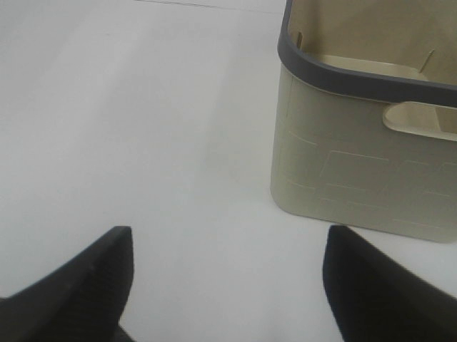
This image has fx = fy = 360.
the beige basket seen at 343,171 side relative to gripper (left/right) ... right
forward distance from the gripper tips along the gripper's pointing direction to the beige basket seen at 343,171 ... 18 centimeters
